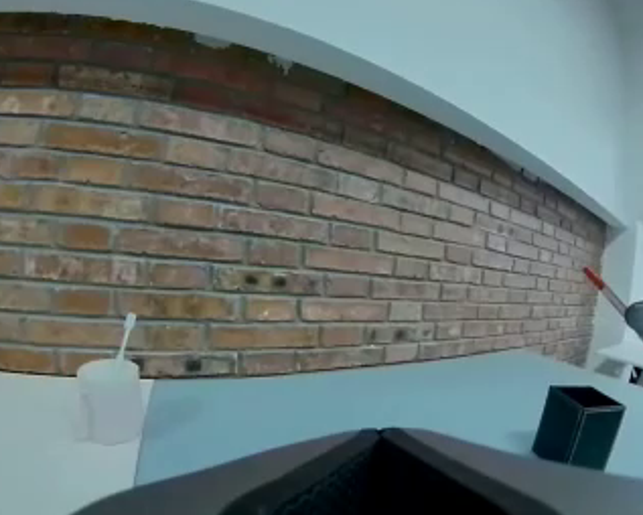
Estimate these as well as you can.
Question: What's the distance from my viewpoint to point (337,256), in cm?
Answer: Estimated at 67.3 centimetres.

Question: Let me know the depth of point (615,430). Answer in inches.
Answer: 10.6 inches or so.

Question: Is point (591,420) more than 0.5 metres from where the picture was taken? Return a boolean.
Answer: False

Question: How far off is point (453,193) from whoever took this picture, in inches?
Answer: It's about 31.2 inches away.

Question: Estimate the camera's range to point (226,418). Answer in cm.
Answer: I'd say 44.3 centimetres.

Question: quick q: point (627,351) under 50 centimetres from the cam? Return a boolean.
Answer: False

